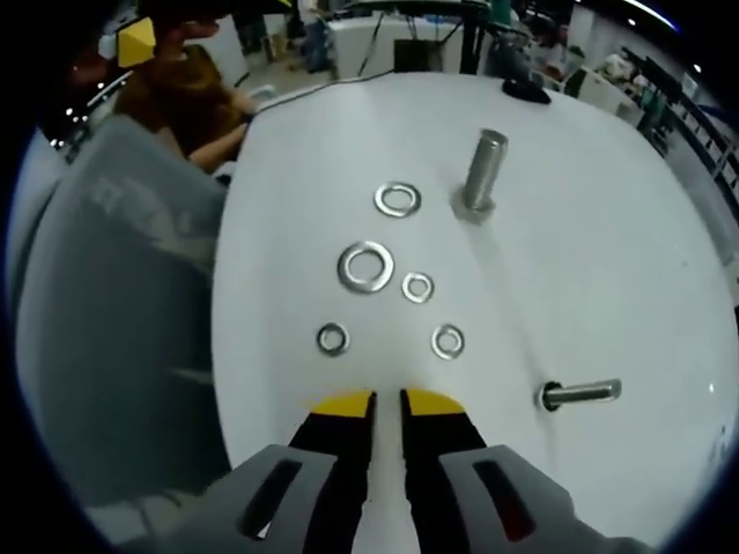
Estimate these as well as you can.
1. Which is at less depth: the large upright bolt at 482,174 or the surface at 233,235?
large upright bolt at 482,174
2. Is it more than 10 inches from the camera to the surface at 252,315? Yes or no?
No
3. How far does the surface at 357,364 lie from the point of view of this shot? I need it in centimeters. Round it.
13
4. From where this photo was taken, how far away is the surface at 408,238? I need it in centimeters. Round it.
16
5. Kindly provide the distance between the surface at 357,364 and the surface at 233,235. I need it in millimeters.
147
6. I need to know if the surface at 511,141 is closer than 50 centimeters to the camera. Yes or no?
Yes
